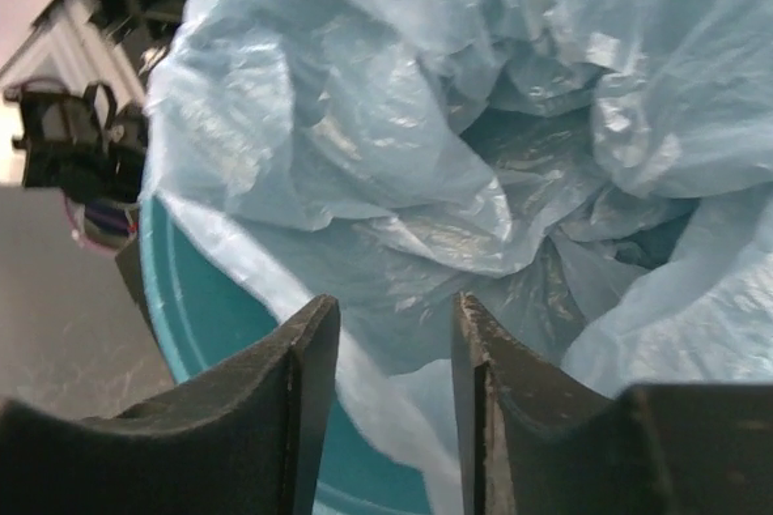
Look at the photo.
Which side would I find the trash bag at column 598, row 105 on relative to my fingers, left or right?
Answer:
Right
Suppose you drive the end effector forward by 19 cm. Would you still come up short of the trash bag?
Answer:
Nope
